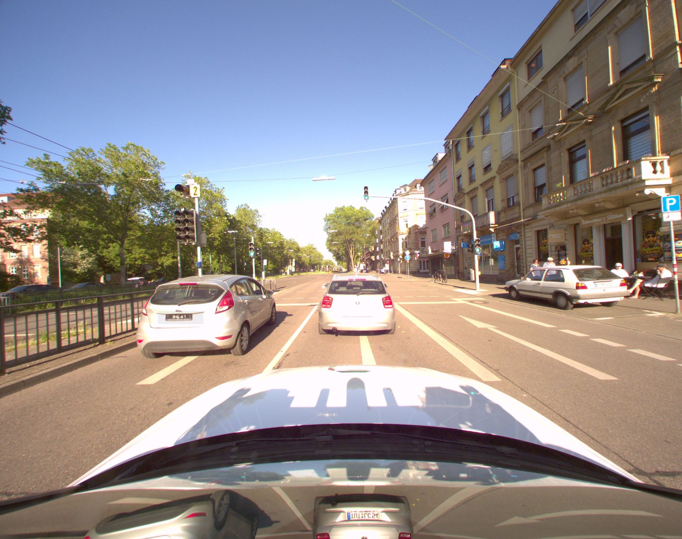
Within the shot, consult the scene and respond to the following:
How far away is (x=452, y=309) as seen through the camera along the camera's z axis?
9.16m

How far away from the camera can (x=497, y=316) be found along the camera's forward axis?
775 cm

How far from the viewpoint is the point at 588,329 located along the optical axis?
237 inches

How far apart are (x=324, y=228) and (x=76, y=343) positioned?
65.0m

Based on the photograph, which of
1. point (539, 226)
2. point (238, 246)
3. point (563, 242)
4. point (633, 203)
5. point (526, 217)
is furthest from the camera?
point (238, 246)

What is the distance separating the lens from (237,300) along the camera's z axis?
458 cm

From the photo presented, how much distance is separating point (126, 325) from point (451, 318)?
9058 mm

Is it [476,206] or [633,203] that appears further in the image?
[476,206]

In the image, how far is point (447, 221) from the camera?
91.6ft

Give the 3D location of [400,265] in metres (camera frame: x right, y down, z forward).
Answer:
(11.50, -0.45, 53.49)

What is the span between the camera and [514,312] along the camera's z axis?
849 cm

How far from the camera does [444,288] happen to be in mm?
17684

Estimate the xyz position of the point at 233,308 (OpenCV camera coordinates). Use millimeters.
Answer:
(-1970, 694, 4492)

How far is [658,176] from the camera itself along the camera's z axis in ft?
29.1

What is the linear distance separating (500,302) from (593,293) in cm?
301

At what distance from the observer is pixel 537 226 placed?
15113 millimetres

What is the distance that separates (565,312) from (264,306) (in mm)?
9141

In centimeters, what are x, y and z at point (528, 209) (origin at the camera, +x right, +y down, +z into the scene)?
(1130, -357, 1574)

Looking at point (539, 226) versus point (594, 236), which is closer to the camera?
point (594, 236)

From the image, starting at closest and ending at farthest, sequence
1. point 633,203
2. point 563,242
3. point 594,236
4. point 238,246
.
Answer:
point 633,203 → point 594,236 → point 563,242 → point 238,246

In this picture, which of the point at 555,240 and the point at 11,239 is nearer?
the point at 555,240

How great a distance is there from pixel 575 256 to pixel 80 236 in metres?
40.9

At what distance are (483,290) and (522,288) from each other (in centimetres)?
472
